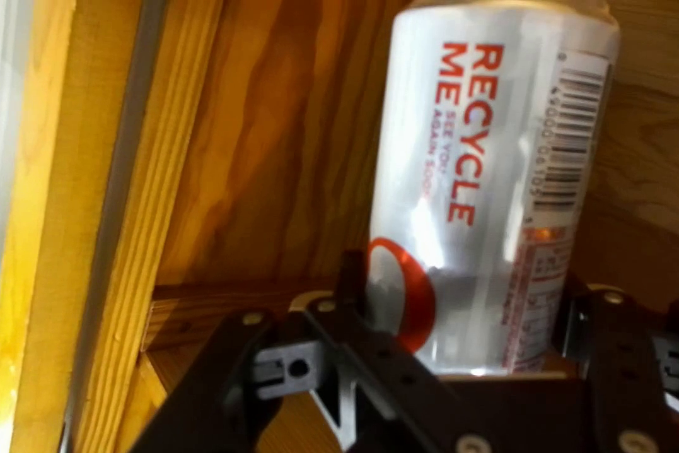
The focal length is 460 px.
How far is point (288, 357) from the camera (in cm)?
11.5
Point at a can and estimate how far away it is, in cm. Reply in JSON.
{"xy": [501, 64], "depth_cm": 10.6}
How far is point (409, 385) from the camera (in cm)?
8.7
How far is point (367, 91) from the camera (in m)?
0.363
